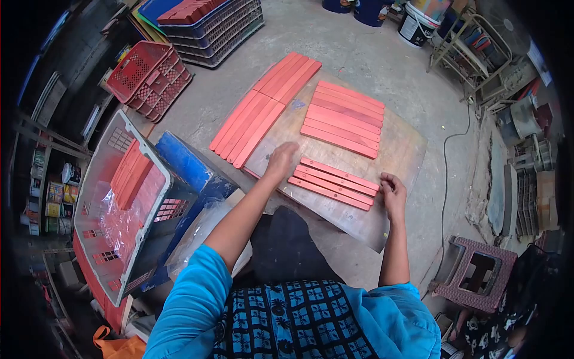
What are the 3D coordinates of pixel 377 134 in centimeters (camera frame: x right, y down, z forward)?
(25.8, -14.6, 48.4)

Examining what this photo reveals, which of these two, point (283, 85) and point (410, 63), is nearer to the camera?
point (283, 85)

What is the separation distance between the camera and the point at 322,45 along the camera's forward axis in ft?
3.03

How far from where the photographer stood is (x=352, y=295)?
219mm

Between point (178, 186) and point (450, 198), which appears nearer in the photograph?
point (178, 186)

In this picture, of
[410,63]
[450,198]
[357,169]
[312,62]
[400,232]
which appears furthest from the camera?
[410,63]

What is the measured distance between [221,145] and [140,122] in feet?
3.22

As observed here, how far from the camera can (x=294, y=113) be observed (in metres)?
0.52

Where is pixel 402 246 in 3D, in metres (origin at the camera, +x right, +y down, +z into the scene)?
(0.262, 0.145, 0.351)

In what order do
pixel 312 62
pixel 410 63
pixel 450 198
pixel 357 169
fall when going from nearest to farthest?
pixel 357 169, pixel 312 62, pixel 450 198, pixel 410 63

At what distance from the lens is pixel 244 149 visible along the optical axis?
0.49m

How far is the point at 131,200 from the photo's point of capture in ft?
1.42

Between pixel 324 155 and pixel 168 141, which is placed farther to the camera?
pixel 168 141

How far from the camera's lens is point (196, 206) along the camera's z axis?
1.792ft

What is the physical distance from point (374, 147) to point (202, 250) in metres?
0.49

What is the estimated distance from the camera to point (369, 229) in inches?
18.26

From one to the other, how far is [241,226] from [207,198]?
31.6cm

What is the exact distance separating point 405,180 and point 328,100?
33.3cm

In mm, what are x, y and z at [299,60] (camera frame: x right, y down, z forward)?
(34, -428, 532)

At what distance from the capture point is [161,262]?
1.634ft

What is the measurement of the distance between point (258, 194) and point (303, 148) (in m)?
0.21

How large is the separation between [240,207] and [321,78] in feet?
1.56

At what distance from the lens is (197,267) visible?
0.23 m
